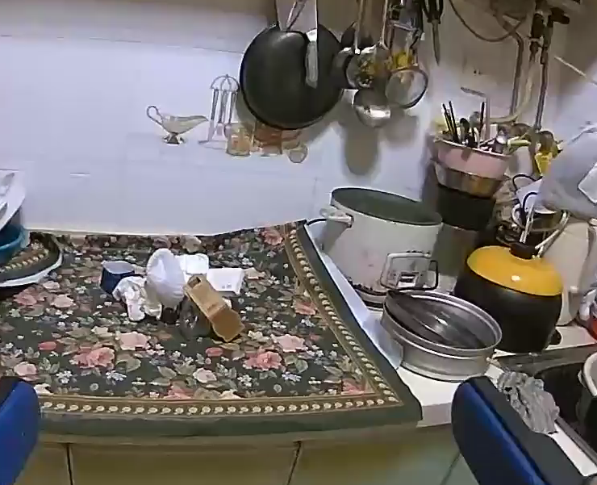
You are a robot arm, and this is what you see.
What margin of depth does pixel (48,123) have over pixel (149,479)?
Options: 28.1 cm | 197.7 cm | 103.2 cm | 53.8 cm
28.1 cm
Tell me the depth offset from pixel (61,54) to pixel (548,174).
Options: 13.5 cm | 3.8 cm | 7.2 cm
13.5 cm
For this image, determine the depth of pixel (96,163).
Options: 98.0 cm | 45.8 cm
98.0 cm
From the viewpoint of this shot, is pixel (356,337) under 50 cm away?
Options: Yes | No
No
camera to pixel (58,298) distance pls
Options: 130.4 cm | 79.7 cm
79.7 cm
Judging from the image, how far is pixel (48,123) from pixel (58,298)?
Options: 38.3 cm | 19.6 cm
38.3 cm
